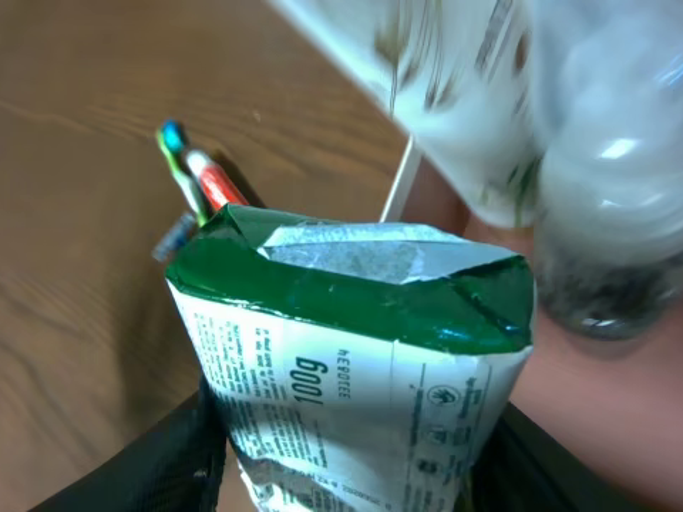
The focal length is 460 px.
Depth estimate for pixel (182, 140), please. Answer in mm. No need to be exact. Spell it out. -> Four hundred millimetres
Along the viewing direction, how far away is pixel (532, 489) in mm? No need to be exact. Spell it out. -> Sixty-five millimetres
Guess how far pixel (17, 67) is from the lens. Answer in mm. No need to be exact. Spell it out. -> Six hundred twenty-eight millimetres
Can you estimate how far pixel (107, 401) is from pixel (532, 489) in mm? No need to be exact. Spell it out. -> Three hundred eighty-two millimetres
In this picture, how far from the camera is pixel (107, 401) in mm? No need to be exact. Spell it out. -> Three hundred seventy millimetres
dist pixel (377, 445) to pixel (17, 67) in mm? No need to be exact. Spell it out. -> Seven hundred sixty-seven millimetres
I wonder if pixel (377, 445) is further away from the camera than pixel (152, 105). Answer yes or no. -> No
